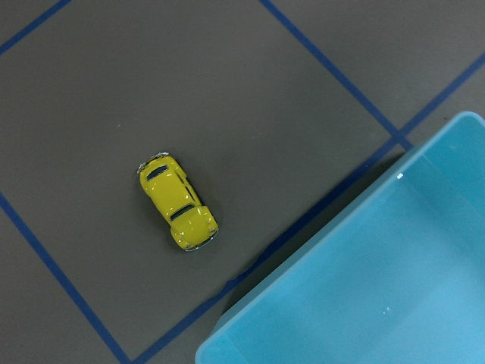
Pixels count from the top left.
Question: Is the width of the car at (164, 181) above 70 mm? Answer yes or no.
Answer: no

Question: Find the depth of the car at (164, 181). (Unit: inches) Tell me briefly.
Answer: The car at (164, 181) is at a depth of 14.1 in.

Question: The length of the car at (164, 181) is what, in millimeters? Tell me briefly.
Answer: The length of the car at (164, 181) is about 108 mm.

